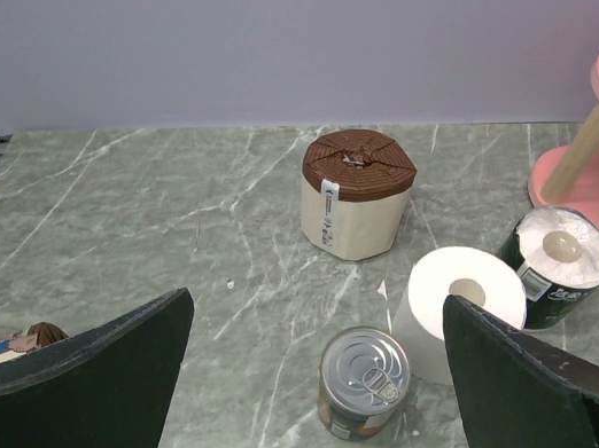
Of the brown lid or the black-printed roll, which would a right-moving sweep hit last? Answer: the black-printed roll
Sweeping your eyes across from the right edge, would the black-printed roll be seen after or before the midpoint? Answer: before
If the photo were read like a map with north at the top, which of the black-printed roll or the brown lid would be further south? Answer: the black-printed roll
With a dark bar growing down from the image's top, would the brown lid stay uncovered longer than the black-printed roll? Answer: no
